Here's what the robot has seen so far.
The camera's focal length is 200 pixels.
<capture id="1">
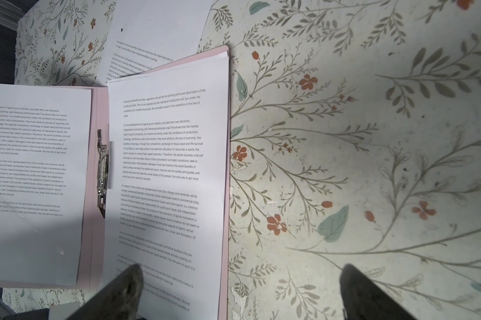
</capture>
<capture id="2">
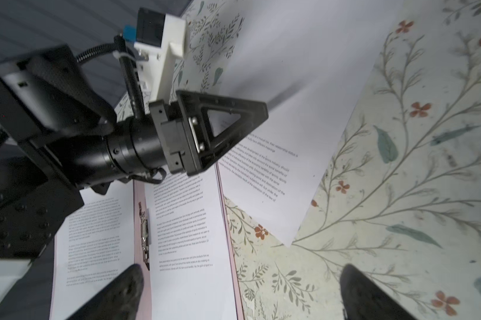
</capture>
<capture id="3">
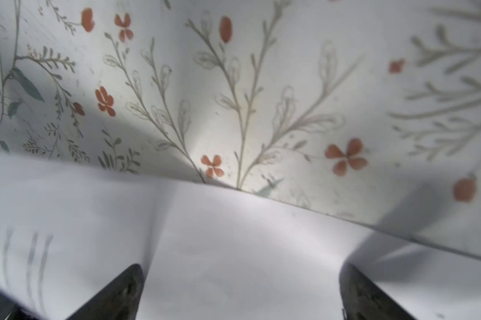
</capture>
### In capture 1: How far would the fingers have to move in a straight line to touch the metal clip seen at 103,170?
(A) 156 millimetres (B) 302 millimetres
B

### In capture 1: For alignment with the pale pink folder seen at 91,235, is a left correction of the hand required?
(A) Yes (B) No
A

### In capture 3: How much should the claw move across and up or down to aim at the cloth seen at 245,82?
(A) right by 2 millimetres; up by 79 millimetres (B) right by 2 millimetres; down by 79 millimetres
A

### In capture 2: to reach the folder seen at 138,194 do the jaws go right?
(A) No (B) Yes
A

